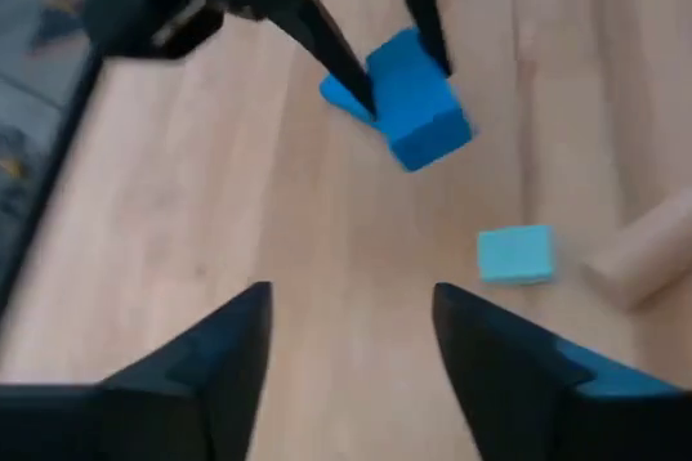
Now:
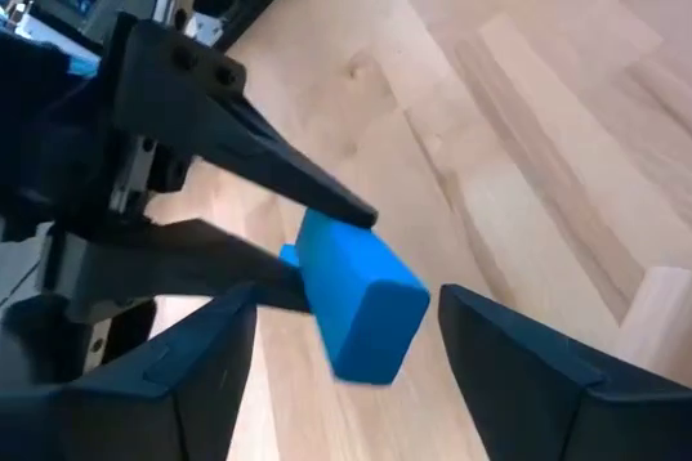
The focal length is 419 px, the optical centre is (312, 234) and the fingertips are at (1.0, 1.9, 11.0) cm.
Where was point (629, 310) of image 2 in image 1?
[637, 220]
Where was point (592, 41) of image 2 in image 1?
out of view
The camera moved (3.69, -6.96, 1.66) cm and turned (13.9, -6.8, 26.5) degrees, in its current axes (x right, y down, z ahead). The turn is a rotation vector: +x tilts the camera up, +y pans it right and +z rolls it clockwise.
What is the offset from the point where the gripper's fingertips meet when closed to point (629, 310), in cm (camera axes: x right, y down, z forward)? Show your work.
Match in image 1: (637, 220)
Lens distortion: small
With the camera's turn undone = (637, 220) rotated by (-13.9, 6.8, -26.5) degrees = (693, 154)
Shift in y = 154 − 310 = -156 px
Pixels from centre = 154 − 234 = -80 px
Depth = (focal length × move down − pixels from centre × move ahead) ÷ shift = (419 × (-6.96) − (-80) × 1.66) ÷ (-156) = (-2916.24 − (-132.8)) ÷ (-156) = -2783.44 ÷ (-156) = 17.8 cm
Right of the camera ≈ 13.6 cm
Down from the camera ≈ 3.3 cm
From the fingertips = (right, down, depth) − fingertips = (13.6, 3.3, 17.8) − (1.0, 1.9, 11.0) = (12.6, 1.4, 6.8) cm
Between the fingers? no
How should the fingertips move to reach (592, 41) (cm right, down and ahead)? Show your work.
Match in image 1: out of view, so can't triangulate
Estimated depth ≈ 24.6 cm
Right of the camera ≈ 16.6 cm
Down from the camera ≈ -11.5 cm
From the fingertips = (right, down, depth) − fingertips = (16.6, -11.5, 24.6) − (1.0, 1.9, 11.0) = (15.6, -13.4, 13.6) cm
Between the fingers? no
